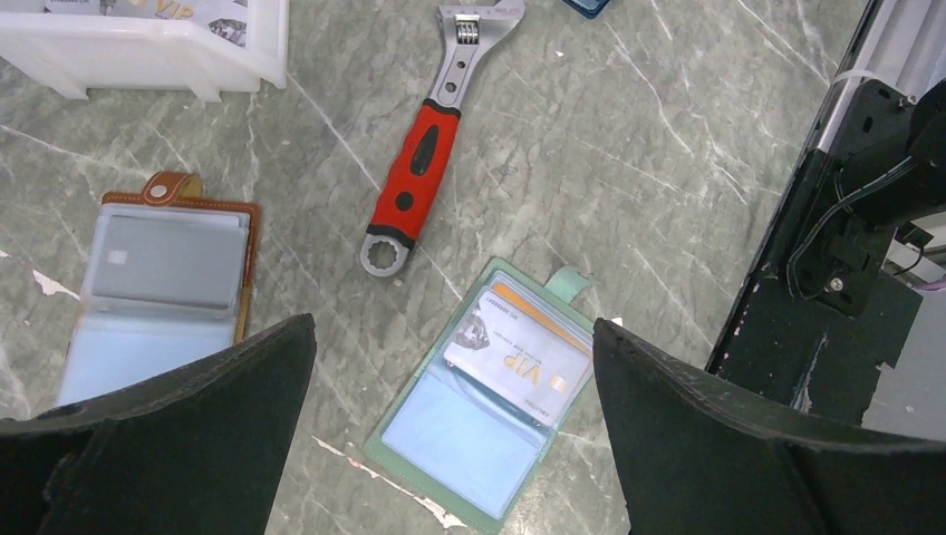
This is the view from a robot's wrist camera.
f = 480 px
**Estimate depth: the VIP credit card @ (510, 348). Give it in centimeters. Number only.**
32.4

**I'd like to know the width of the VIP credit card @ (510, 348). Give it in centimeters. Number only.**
6.1

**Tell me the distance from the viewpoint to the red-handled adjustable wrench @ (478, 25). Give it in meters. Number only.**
0.366

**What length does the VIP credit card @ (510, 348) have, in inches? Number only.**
3.5

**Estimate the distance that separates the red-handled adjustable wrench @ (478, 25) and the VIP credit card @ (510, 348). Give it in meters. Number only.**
0.245

